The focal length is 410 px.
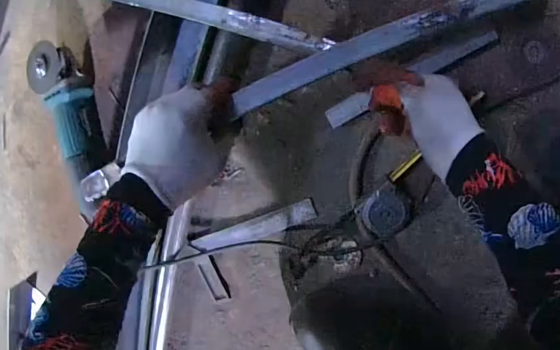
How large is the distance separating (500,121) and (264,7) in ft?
1.089

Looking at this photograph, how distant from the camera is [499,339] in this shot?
51.2 cm

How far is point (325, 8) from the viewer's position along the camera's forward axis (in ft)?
1.626

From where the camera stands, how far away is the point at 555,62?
1.414ft

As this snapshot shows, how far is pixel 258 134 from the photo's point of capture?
0.554 meters

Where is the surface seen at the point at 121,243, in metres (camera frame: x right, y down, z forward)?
(-0.145, 0.060, 0.350)

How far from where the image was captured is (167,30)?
21.70 inches

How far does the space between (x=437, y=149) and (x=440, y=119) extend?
2.8 centimetres

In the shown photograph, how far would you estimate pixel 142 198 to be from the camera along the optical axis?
381mm

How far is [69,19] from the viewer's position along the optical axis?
0.602 meters

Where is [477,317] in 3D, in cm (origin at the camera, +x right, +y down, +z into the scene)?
(27.9, 20.7, 51.6)

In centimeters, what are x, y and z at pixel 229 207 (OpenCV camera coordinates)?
(-7.2, 4.5, 58.1)

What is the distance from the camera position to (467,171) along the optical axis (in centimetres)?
36.7

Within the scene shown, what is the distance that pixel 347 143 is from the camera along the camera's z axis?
53.0cm
